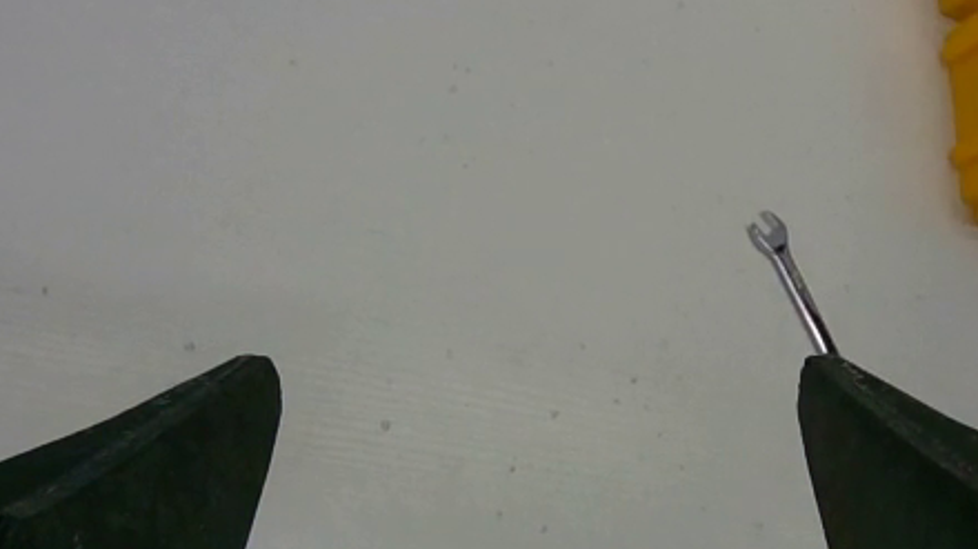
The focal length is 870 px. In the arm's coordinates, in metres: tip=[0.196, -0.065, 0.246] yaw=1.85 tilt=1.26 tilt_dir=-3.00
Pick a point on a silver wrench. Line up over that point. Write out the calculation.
Silver wrench: at (774, 245)
Going straight down, the gripper lands at: (323, 505)
Offset right in the image ≈ 0.251 m
Offset up in the image ≈ 0.161 m
Image right, in the arm's axes = (cos(yaw), sin(yaw)) = (cos(1.85), sin(1.85)) = (-0.276, 0.961)
Image up, in the arm's axes = (-sin(yaw), cos(yaw)) = (-0.961, -0.276)
Move = offset right · image right + offset up · image up = 0.251 · (-0.276, 0.961) + 0.161 · (-0.961, -0.276) = (-0.224, 0.197) m
Goal = tip + move = (0.196, -0.065) + (-0.224, 0.197) = (-0.028, 0.132) m
Length of the move = √((-0.224)² + 0.197²) = 0.298 m
Lined up before moving (within 0.02 m)? 0.298 ≥ 0.02, so no
